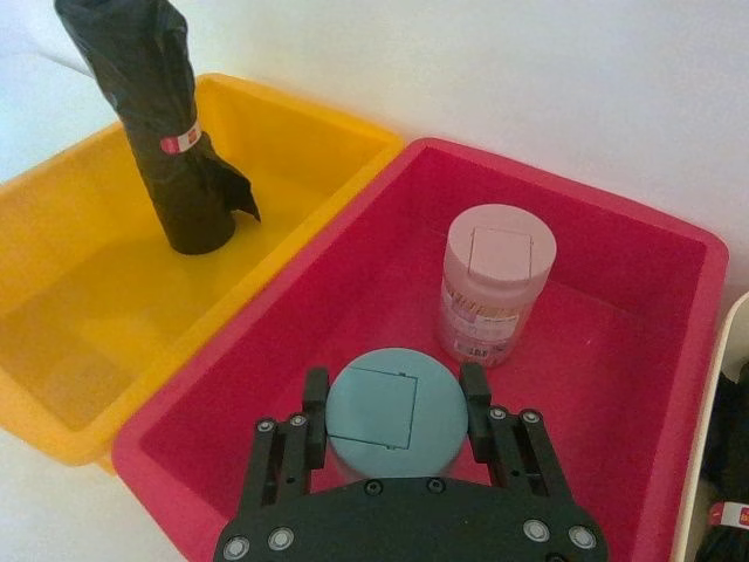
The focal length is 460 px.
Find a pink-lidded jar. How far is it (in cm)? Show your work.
Location: (497, 275)
Opposite edges: (443, 274), (540, 293)
Apparent size = √((540 − 443)² + (293 − 274)²) = 99 px
Actual size ≈ 4.5 cm
Depth = focal length × actual size ÷ apparent size = 460 × 4.5 ÷ 99 = 20.9 cm
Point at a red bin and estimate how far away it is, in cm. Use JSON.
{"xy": [655, 353], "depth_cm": 22.1}
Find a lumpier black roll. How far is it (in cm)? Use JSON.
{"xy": [164, 130], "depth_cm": 24.1}
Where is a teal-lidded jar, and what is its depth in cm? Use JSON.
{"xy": [386, 404], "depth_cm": 16.0}
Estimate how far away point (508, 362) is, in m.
0.26
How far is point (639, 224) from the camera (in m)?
0.24
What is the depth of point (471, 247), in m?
0.21
